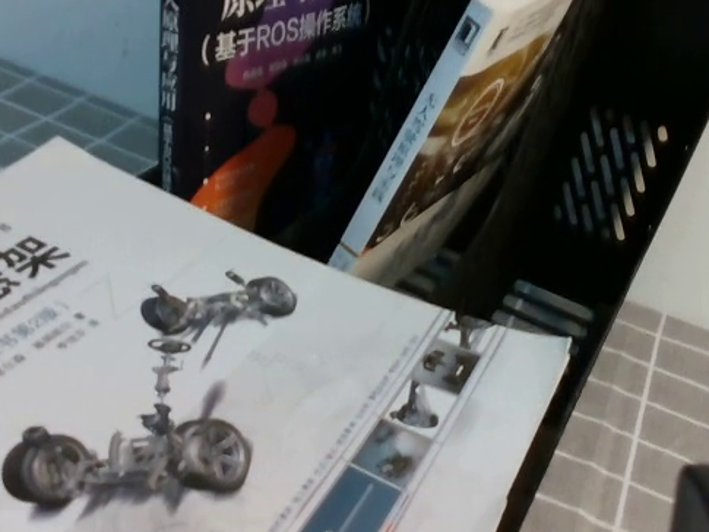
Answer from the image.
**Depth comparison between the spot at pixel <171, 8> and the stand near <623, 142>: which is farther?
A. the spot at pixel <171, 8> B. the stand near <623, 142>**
B. the stand near <623, 142>

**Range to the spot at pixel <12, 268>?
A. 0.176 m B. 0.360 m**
B. 0.360 m

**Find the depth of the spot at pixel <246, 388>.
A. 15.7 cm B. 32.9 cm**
B. 32.9 cm

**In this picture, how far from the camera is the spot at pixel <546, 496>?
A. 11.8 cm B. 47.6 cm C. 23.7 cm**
B. 47.6 cm

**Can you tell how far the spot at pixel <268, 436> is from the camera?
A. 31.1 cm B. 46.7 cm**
A. 31.1 cm

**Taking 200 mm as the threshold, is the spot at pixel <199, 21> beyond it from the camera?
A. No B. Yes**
B. Yes

